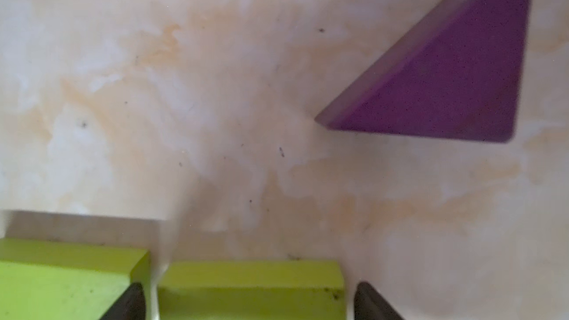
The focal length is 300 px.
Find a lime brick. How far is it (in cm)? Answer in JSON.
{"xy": [255, 318], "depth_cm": 9.3}
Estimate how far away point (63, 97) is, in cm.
10.7
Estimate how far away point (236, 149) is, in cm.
10.3
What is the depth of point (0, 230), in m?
0.115
